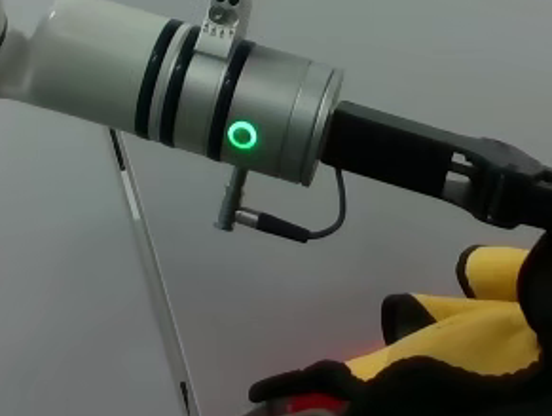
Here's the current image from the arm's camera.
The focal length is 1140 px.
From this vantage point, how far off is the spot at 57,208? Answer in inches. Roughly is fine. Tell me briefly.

27 inches.

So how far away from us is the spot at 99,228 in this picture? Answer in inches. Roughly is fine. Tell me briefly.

Roughly 27 inches.

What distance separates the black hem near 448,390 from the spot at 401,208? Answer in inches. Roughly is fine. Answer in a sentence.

The distance is about 7 inches.

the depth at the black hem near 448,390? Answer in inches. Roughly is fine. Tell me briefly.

Approximately 22 inches.

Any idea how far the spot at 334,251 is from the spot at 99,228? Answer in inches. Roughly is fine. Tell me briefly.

Around 6 inches.

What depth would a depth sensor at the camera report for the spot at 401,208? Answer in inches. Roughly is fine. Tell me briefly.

Around 28 inches.

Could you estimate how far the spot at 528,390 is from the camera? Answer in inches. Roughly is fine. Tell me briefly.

21 inches, roughly.

